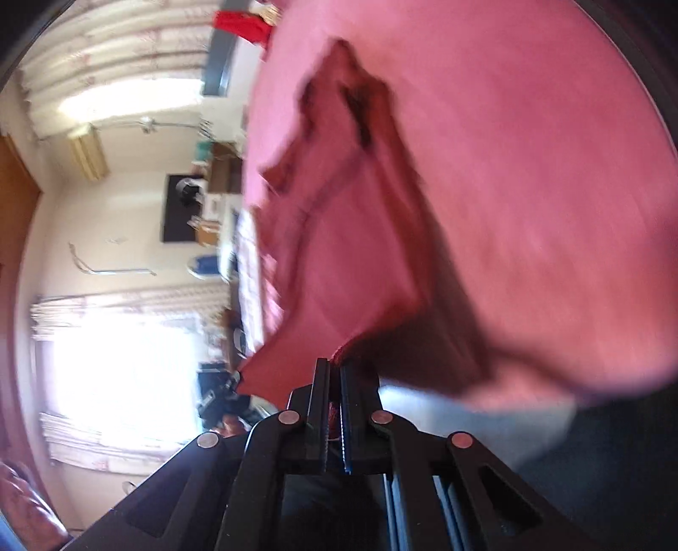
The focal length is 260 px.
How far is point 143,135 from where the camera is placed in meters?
1.695

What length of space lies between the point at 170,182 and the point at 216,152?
55.7cm

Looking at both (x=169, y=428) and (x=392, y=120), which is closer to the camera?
(x=392, y=120)

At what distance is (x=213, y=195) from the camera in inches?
80.52

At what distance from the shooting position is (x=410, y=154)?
0.135 meters

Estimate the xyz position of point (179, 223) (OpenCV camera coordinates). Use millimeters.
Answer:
(-1499, -698, 2171)

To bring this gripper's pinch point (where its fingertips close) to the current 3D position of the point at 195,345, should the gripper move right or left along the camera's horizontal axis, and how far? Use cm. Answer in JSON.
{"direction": "left", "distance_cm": 116.8}

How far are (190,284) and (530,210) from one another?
2.365 metres

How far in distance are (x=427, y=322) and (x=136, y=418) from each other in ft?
8.342

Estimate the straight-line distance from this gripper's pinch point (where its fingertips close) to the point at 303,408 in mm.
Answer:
42

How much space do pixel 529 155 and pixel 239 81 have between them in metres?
2.226

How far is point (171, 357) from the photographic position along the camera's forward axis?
1870 millimetres

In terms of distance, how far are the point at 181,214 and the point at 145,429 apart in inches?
80.37

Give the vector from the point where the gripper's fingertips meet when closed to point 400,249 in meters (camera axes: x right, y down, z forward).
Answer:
(0.034, -0.060, 0.004)

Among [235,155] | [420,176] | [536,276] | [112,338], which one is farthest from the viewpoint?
[235,155]

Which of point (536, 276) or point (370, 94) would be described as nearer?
point (536, 276)

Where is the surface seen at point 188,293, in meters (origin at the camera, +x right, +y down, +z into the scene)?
(-1.234, -0.009, 1.990)

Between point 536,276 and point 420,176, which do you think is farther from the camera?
point 420,176

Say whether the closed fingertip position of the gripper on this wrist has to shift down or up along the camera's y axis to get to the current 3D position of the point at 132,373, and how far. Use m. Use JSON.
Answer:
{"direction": "down", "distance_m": 0.631}

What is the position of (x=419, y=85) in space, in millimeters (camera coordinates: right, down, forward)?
(53, -129, 117)

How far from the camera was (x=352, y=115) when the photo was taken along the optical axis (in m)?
0.158

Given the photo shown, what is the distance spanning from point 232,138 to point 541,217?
8.698 ft

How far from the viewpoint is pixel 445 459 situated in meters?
0.062

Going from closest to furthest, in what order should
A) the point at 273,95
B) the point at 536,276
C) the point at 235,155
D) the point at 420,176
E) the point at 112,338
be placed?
the point at 536,276, the point at 420,176, the point at 273,95, the point at 112,338, the point at 235,155

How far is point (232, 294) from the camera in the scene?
214.8cm

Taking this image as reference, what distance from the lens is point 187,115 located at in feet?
5.423

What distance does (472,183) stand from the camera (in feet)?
0.331
